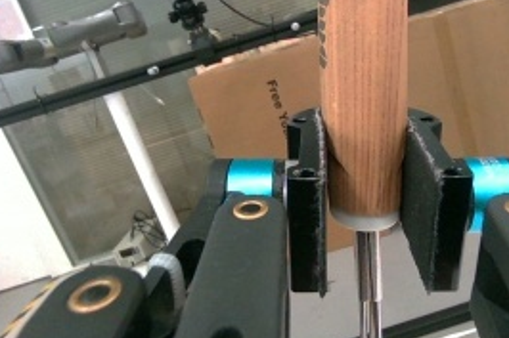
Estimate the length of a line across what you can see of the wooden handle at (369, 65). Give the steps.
True size ≈ 1.8 cm
Opposite edges: (322, 65), (406, 65)
Size in pixels = 406 - 322 = 84 px
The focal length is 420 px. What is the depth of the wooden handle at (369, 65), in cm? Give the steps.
Distance from the camera = focal length × true size / size in pixels = 420 × 1.8 / 84 = 9.0 cm
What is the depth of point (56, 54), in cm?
164.6
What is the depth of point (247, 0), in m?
2.404
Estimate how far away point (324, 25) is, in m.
0.091
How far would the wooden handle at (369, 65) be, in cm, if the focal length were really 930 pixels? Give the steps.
Distance from the camera = focal length × true size / size in pixels = 930 × 1.8 / 84 = 19.9 cm
